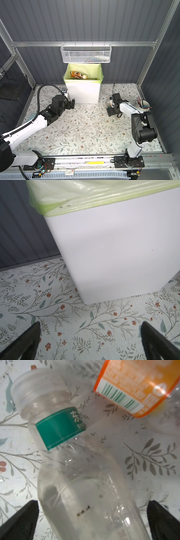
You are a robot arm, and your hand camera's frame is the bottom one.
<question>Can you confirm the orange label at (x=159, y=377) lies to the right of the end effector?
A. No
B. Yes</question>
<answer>B</answer>
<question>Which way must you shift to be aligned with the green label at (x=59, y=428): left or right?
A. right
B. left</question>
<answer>B</answer>
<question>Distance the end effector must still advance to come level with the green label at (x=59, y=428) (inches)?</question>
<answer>0.5 in.</answer>
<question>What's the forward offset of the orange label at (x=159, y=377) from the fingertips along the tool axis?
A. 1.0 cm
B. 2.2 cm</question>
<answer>A</answer>
